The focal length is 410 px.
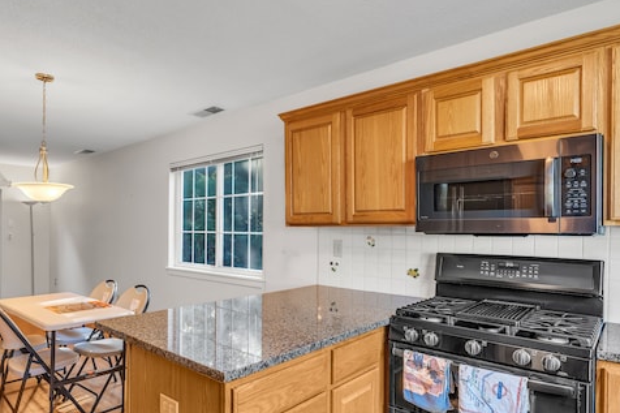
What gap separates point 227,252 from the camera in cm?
400

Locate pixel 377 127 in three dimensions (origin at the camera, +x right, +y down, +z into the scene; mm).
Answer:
(375, -452, 2434)

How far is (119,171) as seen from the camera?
5249 mm

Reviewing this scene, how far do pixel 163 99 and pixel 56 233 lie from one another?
15.3ft

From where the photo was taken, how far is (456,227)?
84.0 inches

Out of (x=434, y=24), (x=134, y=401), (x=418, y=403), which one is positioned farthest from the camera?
(x=434, y=24)

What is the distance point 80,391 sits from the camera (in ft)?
10.1

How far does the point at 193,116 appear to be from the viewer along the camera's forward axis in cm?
391

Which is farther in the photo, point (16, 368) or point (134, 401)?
point (16, 368)

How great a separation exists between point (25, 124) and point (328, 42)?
134 inches

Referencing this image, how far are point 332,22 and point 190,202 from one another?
277cm

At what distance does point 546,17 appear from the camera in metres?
2.29

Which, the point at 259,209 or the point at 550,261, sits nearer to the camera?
the point at 550,261

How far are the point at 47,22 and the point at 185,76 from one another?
3.14ft

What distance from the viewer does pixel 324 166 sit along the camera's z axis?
264 cm

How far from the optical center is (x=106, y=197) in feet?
17.8

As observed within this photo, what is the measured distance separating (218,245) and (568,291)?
9.73 ft

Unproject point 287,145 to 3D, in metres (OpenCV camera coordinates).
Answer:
(-0.17, -0.42, 2.84)

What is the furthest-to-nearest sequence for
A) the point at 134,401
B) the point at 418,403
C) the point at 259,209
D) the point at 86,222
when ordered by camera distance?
the point at 86,222 → the point at 259,209 → the point at 418,403 → the point at 134,401

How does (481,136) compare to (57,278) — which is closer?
(481,136)

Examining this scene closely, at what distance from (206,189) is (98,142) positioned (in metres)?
1.77

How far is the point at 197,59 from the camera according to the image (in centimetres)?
262

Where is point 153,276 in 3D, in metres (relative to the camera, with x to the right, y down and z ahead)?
(-1.87, 0.84, 4.63)
